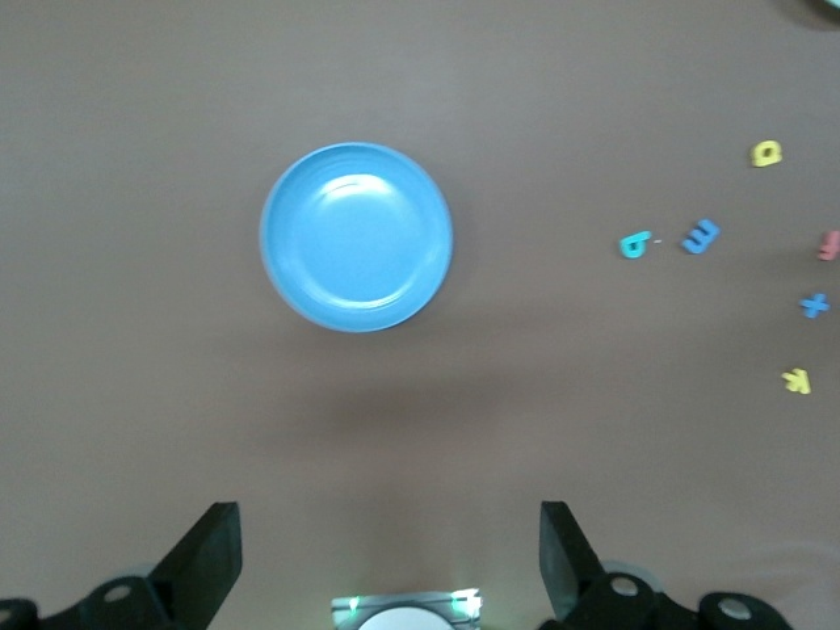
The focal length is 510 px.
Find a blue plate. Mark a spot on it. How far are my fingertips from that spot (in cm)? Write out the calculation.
Where the fingertips would meet: at (392, 513), depth ≈ 16.4 cm
Blue plate: at (357, 229), depth ≈ 54.8 cm
Forward = object depth − fingertip depth = 54.8 − 16.4 = 38.4 cm
Right of the fingertips ≈ -6.1 cm
Down from the fingertips ≈ -16.1 cm
Total distance = √(forward² + right² + down²) = √(38.4² + (-6.1)² + (-16.1)²) = 42.1 cm
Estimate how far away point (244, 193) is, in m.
0.543
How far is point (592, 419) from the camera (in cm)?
61.8
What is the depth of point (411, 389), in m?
0.601
